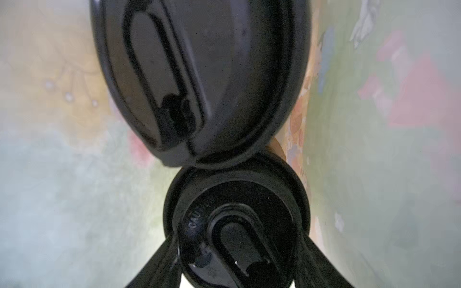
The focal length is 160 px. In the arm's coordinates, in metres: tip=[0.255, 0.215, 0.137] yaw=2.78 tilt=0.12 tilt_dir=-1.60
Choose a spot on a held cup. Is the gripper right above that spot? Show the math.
Held cup: at (237, 199)
Spot straight below the gripper: (235, 234)
Gap right in the image ~ 0.001 m
Gap up in the image ~ 0.027 m
Image right, in the arm's axes = (cos(yaw), sin(yaw)) = (cos(2.78), sin(2.78)) = (-0.935, 0.354)
Image up, in the arm's axes = (-sin(yaw), cos(yaw)) = (-0.354, -0.935)
Move = gap right * image right + gap up * image up = 0.001 * (-0.935, 0.354) + 0.027 * (-0.354, -0.935) = (-0.010, -0.025) m
New position = tip + move = (0.255, 0.215) + (-0.010, -0.025) = (0.245, 0.190) m
Distance to move = sqrt((-0.010)**2 + (-0.025)**2) = 0.027 m
Lined up (within 0.02 m)? 0.027 >= 0.02, so no
